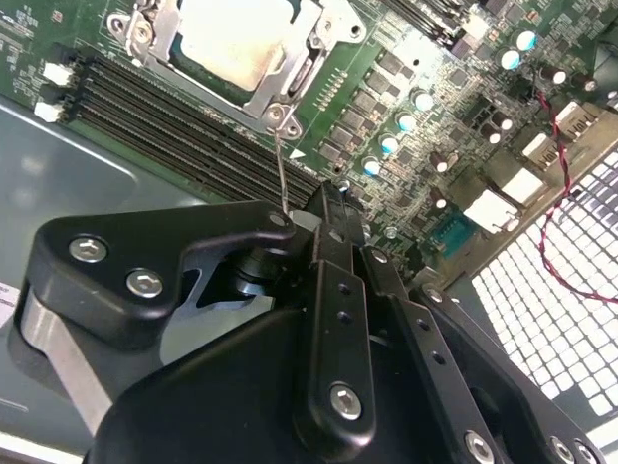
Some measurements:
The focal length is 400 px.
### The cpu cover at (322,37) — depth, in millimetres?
About 176 millimetres.

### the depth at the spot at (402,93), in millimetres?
About 193 millimetres.

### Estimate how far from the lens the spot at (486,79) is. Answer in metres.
About 0.189 metres.

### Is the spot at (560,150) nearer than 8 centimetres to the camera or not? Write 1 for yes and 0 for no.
0

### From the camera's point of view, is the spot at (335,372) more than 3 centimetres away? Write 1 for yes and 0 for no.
1

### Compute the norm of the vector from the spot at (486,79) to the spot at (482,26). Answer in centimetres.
About 3.3 centimetres.

